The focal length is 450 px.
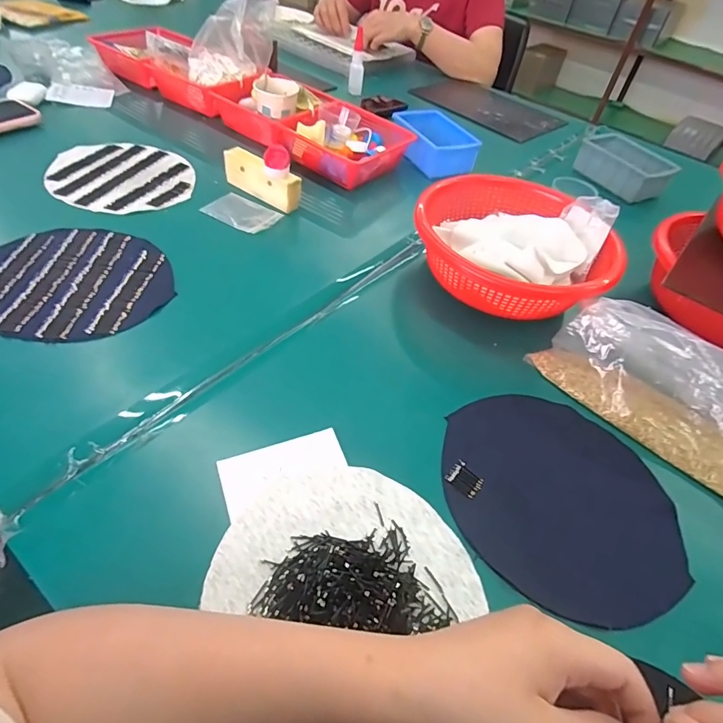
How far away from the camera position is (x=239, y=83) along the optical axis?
790 mm

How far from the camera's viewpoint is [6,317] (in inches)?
17.07

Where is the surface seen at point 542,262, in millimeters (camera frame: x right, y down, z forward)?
(204, -111, 511)

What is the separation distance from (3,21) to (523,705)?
4.893 feet

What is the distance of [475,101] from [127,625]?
108.8cm

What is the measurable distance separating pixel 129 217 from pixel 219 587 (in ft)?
1.56

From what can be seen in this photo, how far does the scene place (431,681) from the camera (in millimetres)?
202

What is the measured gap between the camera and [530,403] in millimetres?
434

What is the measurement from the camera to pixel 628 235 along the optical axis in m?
0.80

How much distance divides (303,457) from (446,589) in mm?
142

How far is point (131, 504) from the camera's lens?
34.8cm

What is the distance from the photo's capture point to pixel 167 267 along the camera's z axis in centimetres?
51.3

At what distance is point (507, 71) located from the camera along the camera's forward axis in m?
1.33

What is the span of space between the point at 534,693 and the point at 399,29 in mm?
1218

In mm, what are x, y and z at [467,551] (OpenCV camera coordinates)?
(78, 139, 332)

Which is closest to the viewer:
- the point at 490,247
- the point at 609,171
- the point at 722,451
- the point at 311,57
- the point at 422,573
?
the point at 422,573

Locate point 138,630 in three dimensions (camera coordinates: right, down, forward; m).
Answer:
(-0.113, 0.137, 0.230)

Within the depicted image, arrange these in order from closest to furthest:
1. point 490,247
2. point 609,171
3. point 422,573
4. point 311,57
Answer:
point 422,573, point 490,247, point 609,171, point 311,57

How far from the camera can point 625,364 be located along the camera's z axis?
0.43 metres

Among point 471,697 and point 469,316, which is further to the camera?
point 469,316

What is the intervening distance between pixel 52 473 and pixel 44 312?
0.19 m

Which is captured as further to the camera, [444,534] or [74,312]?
[74,312]

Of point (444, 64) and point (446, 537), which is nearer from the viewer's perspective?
point (446, 537)
